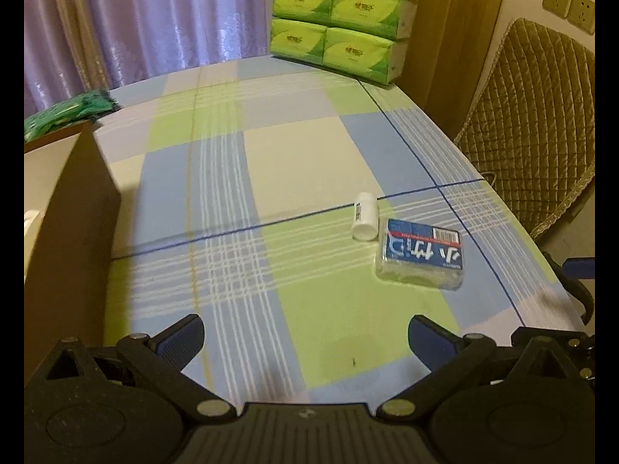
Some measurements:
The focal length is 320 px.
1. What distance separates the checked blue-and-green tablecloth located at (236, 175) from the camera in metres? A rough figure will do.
0.37 m
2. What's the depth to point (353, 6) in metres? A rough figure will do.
0.45 m
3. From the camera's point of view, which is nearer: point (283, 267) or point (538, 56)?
Point (283, 267)
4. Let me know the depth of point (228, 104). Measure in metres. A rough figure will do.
0.48 m
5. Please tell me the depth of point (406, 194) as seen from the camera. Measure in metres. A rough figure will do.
0.36 m
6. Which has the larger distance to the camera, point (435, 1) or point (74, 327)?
Point (435, 1)
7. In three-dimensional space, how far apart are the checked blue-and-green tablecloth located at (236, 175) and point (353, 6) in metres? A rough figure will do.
0.37 m
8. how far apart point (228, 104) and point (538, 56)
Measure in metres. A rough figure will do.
0.73 m
